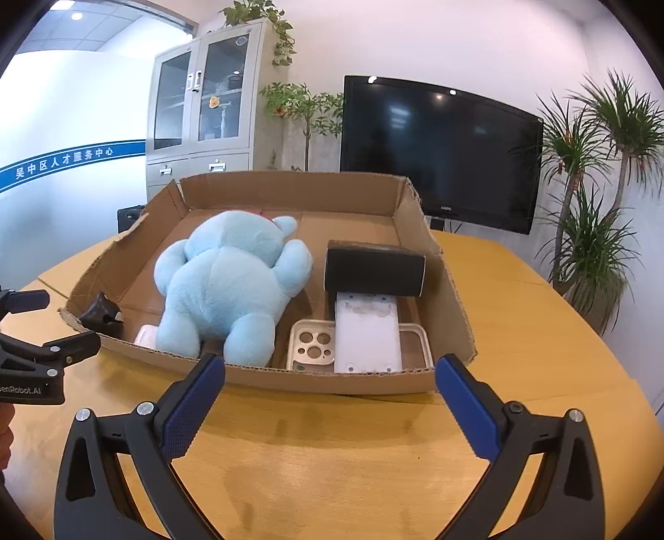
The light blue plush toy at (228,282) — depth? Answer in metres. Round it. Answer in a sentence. Looking through the camera, the light blue plush toy at (228,282) is about 0.22 m away.
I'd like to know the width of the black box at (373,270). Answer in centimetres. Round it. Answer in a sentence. A grasp on the black box at (373,270) requires a jaw opening of about 5 cm.
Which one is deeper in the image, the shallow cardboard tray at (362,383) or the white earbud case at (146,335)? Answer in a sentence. Between the white earbud case at (146,335) and the shallow cardboard tray at (362,383), the object deeper in the scene is the white earbud case.
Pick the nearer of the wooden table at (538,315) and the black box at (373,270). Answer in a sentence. Between the wooden table at (538,315) and the black box at (373,270), the one more in the foreground is the black box.
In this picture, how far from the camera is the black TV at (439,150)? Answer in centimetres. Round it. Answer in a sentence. The black TV at (439,150) appears at a camera distance of 109 cm.
